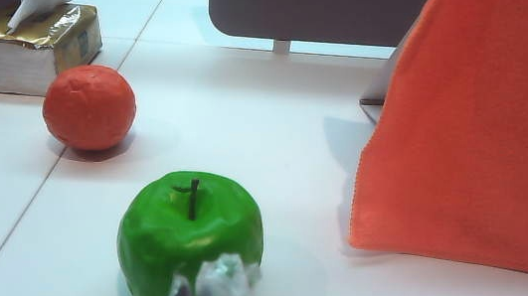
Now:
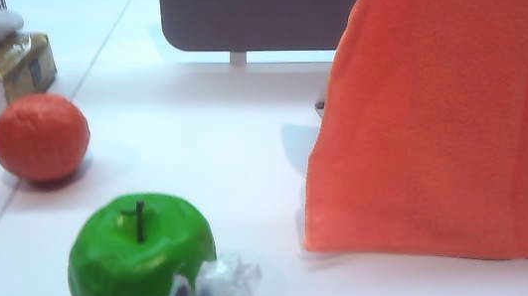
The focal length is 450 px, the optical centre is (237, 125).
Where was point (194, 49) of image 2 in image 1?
[238, 34]
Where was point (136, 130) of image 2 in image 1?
[178, 110]
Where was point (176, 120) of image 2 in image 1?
[218, 104]
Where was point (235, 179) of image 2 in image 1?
[276, 167]
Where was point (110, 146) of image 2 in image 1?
[153, 123]
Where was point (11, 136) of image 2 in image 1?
[62, 104]
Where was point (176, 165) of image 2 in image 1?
[217, 148]
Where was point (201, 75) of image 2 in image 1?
[243, 61]
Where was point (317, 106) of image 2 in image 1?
[363, 102]
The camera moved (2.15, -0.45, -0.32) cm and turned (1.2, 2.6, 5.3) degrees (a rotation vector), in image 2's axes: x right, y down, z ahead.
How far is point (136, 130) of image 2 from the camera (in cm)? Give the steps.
Match in image 1: (178, 110)
Lens distortion: small
With the camera's turn undone = (178, 110) rotated by (-1.2, -2.6, -5.3) degrees = (156, 126)
Disparity in x = 156 − 136 = 20 px
Pixels from centre = 156 − 237 = -81 px
Depth = (focal length × move right − pixels from centre × move ahead) / disparity = (450 × 2.15 − (-81) × (-0.32)) / 20 = (967.5 − 25.92) / 20 = 941.58 / 20 = 47.1 cm
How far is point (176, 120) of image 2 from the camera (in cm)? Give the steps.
Match in image 1: (218, 104)
Lens distortion: small
With the camera's turn undone = (218, 104) rotated by (-1.2, -2.6, -5.3) degrees = (196, 116)
Disparity in x = 196 − 176 = 20 px
Pixels from centre = 196 − 237 = -41 px
Depth = (focal length × move right − pixels from centre × move ahead) / disparity = (450 × 2.15 − (-41) × (-0.32)) / 20 = (967.5 − 13.12) / 20 = 954.38 / 20 = 47.7 cm
